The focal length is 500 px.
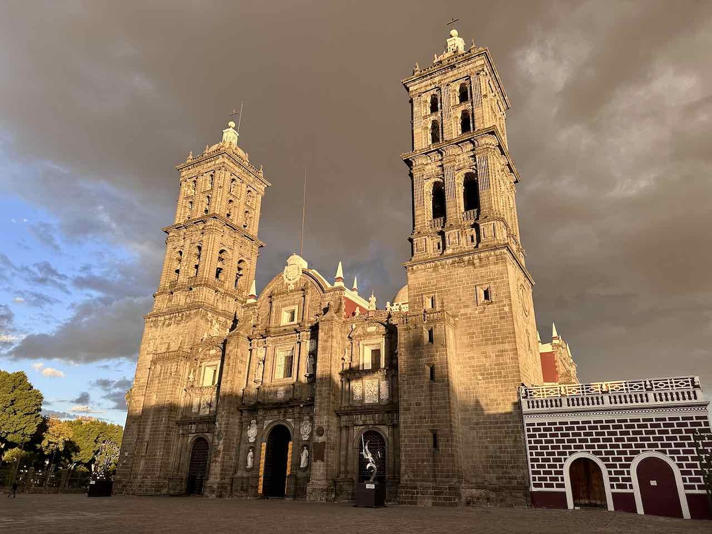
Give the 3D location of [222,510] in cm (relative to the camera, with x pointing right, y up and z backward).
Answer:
(-587, -1070, -2214)

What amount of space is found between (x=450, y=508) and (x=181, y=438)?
75.0 feet

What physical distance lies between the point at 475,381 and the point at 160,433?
24.3 meters

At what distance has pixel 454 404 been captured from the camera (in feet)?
93.7

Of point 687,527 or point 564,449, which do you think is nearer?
point 687,527

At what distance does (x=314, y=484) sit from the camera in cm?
3022

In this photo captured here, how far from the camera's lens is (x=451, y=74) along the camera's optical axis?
133ft

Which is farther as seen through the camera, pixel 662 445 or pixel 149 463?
pixel 149 463

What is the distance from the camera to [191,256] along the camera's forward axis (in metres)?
47.0

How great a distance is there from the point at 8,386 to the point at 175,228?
74.8ft

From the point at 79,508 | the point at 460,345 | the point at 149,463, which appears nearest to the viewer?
the point at 79,508

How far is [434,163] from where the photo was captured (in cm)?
3816

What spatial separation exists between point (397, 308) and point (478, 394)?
11.9 metres

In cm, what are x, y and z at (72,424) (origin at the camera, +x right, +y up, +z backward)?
(-3720, -2070, -6625)

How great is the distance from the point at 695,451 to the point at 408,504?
547 inches

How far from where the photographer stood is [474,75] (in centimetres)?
3912

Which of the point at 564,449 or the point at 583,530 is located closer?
the point at 583,530

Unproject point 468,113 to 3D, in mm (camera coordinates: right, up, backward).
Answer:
(8725, 11871, -39094)

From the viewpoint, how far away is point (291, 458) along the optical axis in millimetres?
33125

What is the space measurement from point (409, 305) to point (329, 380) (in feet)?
23.8

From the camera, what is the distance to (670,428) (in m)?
23.9

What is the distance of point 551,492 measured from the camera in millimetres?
25578

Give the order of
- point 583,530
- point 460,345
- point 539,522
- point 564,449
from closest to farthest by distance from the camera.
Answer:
point 583,530 → point 539,522 → point 564,449 → point 460,345
